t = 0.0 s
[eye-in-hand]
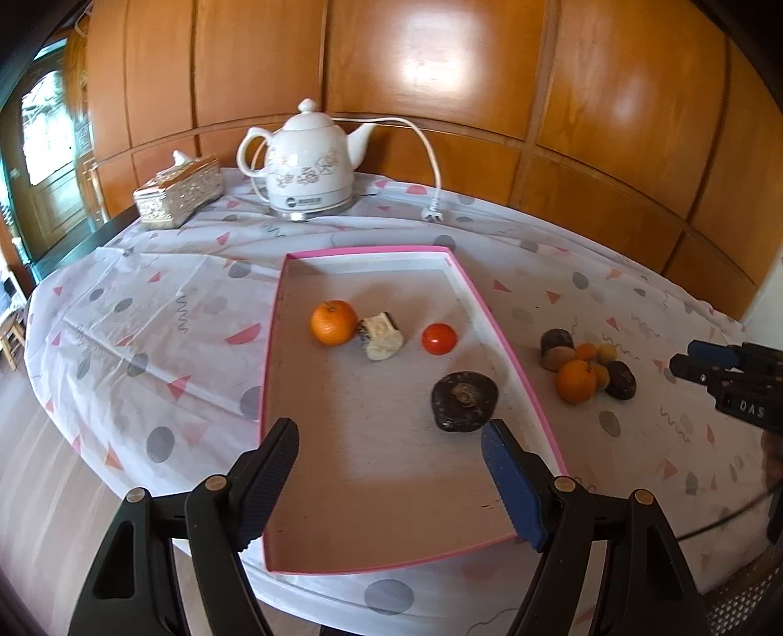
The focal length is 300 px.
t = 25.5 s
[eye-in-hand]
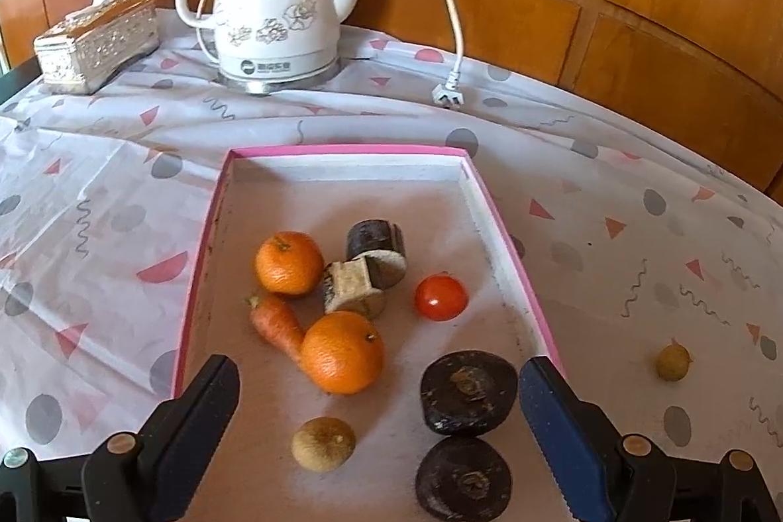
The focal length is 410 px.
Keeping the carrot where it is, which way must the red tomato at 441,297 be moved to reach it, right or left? left
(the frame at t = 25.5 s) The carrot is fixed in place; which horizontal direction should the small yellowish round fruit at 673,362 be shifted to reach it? left
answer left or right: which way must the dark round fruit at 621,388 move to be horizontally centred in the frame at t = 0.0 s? left
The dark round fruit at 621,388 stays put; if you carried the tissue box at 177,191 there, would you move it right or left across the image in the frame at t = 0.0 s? right
